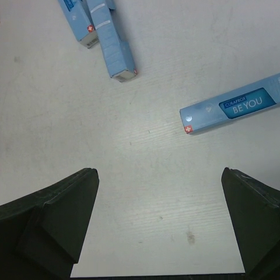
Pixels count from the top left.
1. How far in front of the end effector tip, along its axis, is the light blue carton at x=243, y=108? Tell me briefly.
Approximately 15.4 centimetres.
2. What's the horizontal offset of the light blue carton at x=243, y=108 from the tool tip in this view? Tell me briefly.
Maybe 11.7 centimetres right.
